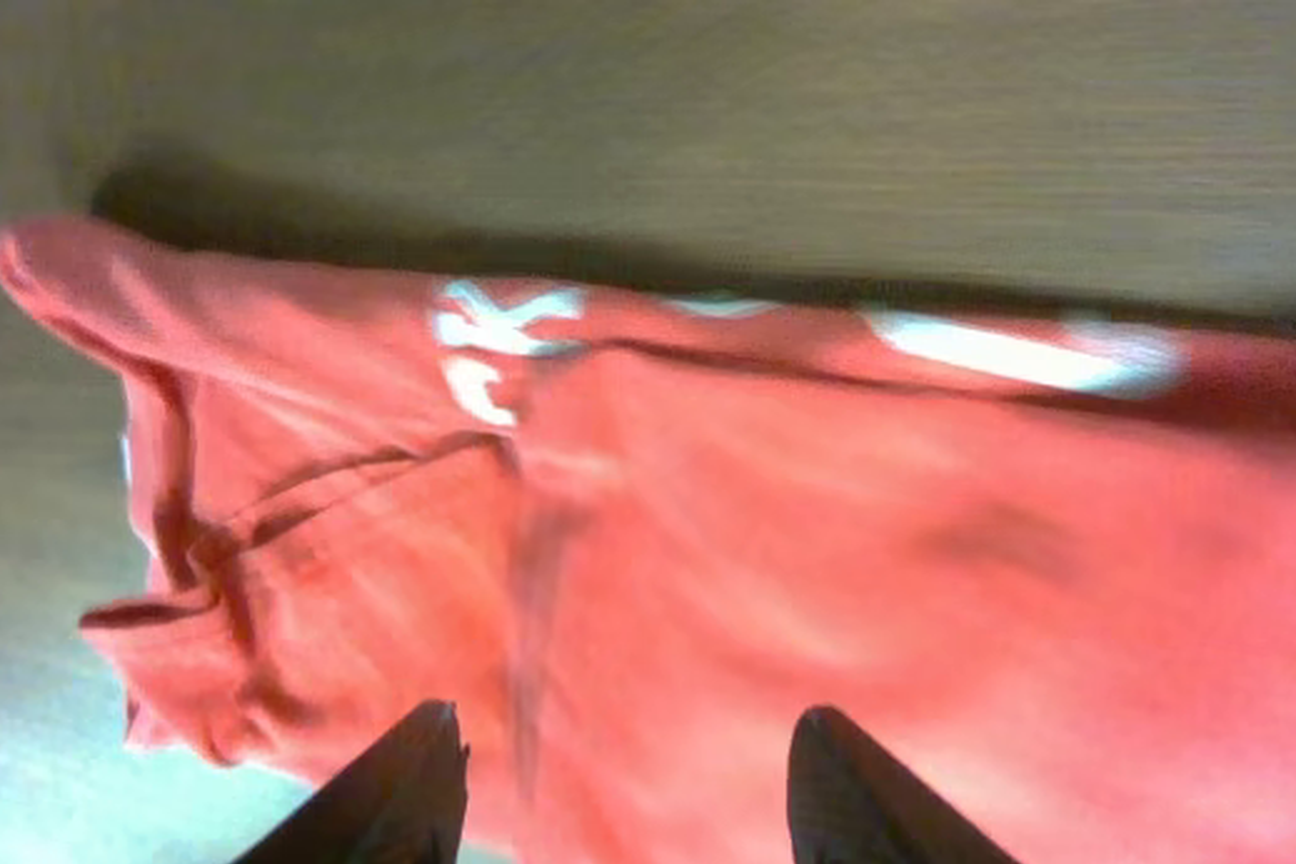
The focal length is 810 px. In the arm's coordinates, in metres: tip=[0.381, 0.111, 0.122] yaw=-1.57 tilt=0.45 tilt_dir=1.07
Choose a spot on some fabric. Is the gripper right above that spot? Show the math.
Fabric: pixel (635, 520)
Spot straight below the gripper: (800, 508)
Error right in the image ≈ -0.041 m
Error up in the image ≈ -0.007 m
Image right, in the arm's axes = (cos(yaw), sin(yaw)) = (cos(-1.57), sin(-1.57)) = (0.001, -1.000)
Image up, in the arm's axes = (-sin(yaw), cos(yaw)) = (1.000, 0.001)
Move = error right × image right + error up × image up = -0.041 × (0.001, -1.000) + (-0.007) × (1.000, 0.001) = (-0.007, 0.041) m
Target = tip + move = (0.381, 0.111) + (-0.007, 0.041) = (0.374, 0.152) m
Length of the move = √((-0.007)² + 0.041²) = 0.042 m
Lined up (within 0.02 m)? 0.042 ≥ 0.02, so no
